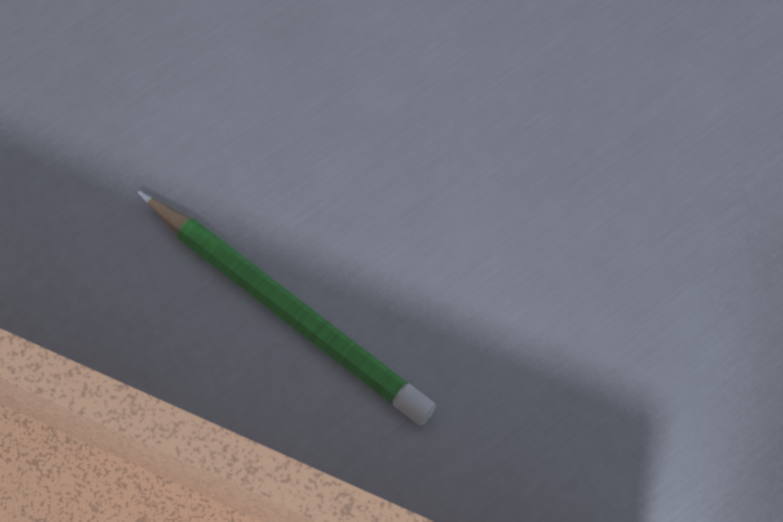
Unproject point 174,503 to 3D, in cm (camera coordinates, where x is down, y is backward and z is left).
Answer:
(8.7, -55.0, 7.8)

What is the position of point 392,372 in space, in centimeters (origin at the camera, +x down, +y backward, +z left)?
(4.1, -55.9, 0.0)

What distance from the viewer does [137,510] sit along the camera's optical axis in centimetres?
54.9

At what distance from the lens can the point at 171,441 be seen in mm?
438

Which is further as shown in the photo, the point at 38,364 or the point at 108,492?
the point at 108,492

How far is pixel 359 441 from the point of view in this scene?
55.8 cm

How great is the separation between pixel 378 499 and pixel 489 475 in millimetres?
128

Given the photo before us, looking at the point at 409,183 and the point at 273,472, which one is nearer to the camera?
the point at 273,472

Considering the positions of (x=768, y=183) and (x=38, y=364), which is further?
(x=768, y=183)

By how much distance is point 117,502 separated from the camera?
1.805 feet

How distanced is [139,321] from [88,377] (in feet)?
0.421

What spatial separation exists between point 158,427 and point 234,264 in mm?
136

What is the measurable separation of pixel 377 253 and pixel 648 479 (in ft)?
0.428

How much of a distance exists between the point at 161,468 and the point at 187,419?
0.077 m

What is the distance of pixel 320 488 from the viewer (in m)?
0.434

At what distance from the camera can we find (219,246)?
56.9 centimetres

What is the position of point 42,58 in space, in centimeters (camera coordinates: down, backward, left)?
(-8.0, -60.0, 13.7)

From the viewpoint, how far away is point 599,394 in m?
0.562

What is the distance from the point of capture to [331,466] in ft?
1.823

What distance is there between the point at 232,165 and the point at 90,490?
134mm

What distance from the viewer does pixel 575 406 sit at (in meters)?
0.561
